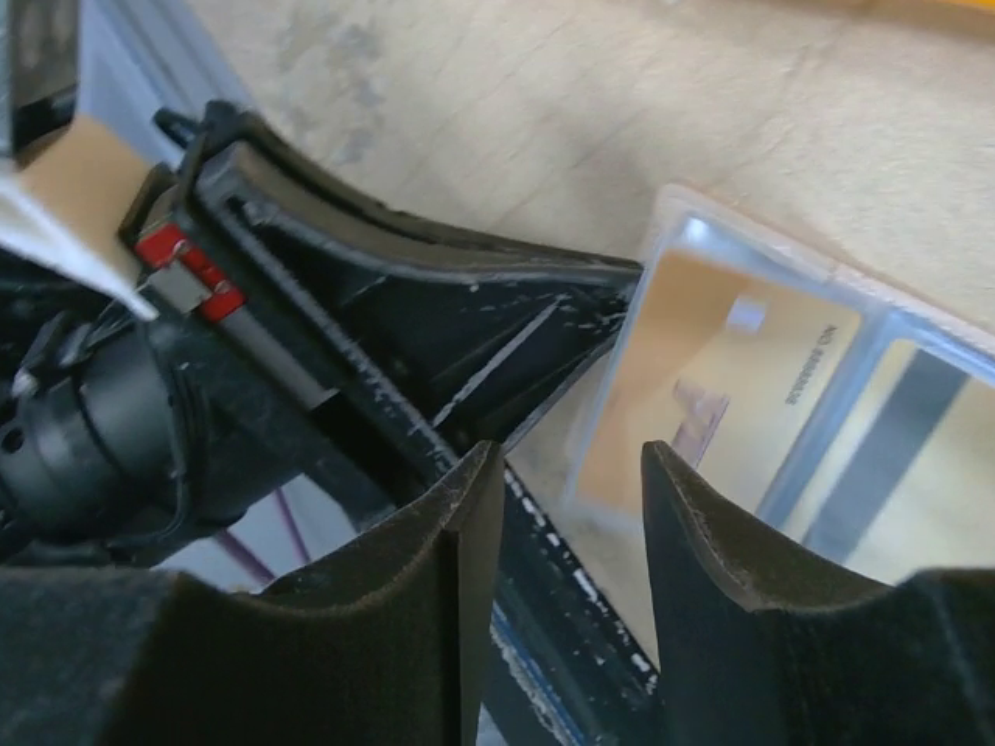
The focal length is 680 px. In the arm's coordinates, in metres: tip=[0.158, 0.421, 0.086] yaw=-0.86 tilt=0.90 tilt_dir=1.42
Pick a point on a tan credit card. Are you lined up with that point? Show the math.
Tan credit card: pixel (737, 342)
Spot straight below the gripper: (731, 384)
Gap right in the image ~ 0.002 m
Gap up in the image ~ 0.013 m
Image right, in the arm's axes = (cos(yaw), sin(yaw)) = (cos(-0.86), sin(-0.86)) = (0.652, -0.758)
Image up, in the arm's axes = (-sin(yaw), cos(yaw)) = (0.758, 0.652)
Move = gap right * image right + gap up * image up = 0.002 * (0.652, -0.758) + 0.013 * (0.758, 0.652) = (0.011, 0.007) m
Target = tip + move = (0.158, 0.421) + (0.011, 0.007) = (0.169, 0.428) m
Distance to move = sqrt(0.011**2 + 0.007**2) = 0.013 m
Lined up (within 0.02 m)? 0.013 < 0.02, so yes
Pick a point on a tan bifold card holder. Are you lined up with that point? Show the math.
Tan bifold card holder: pixel (911, 443)
Spot straight below the gripper: (731, 384)
Gap right in the image ~ 0.053 m
Gap up in the image ~ -0.007 m
Image right, in the arm's axes = (cos(yaw), sin(yaw)) = (cos(-0.86), sin(-0.86)) = (0.652, -0.758)
Image up, in the arm's axes = (-sin(yaw), cos(yaw)) = (0.758, 0.652)
Move = gap right * image right + gap up * image up = 0.053 * (0.652, -0.758) + (-0.007) * (0.758, 0.652) = (0.029, -0.045) m
Target = tip + move = (0.158, 0.421) + (0.029, -0.045) = (0.187, 0.376) m
Distance to move = sqrt(0.029**2 + (-0.045)**2) = 0.054 m
Lined up (within 0.02 m)? 0.054 >= 0.02, so no
